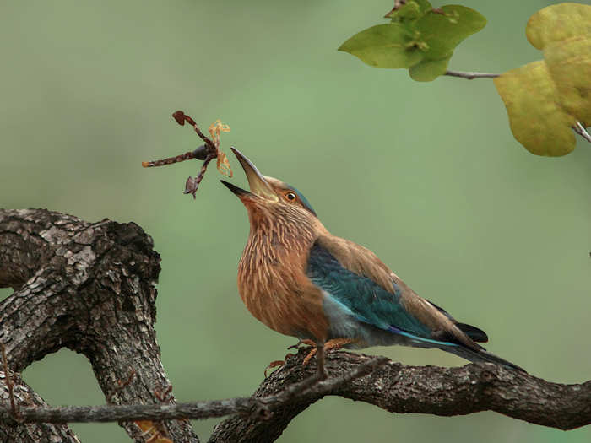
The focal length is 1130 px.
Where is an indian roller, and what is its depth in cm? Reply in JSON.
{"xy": [333, 282], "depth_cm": 99.2}
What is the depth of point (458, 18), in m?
0.721
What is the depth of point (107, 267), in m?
1.070
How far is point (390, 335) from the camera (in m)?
0.999
